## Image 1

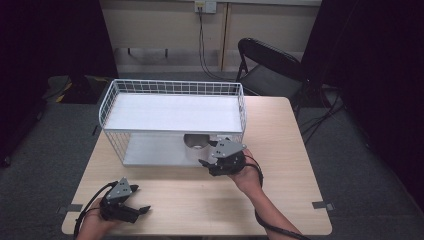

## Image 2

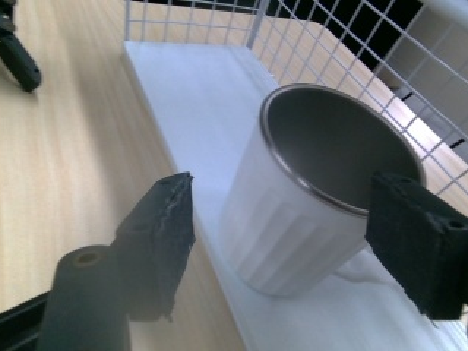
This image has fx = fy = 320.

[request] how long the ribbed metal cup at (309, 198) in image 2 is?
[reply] 120 millimetres.
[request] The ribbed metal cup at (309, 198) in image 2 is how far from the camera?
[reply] 131 millimetres.
